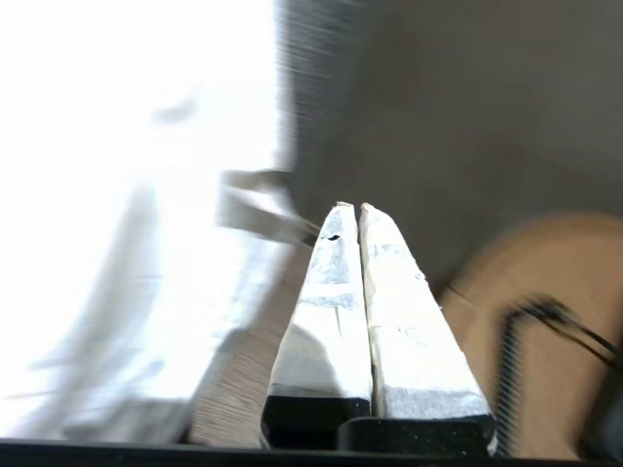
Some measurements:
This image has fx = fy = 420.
larger camera distance point (621,206) or point (69,62):
Point (621,206).
larger camera distance point (290,365) or point (256,87):
Point (256,87).
larger camera distance point (520,246) or point (39,148):
Point (520,246).
d(point (241,69), point (520,246)):
10.8 inches.
camera range to point (241,69):
8.3 inches.
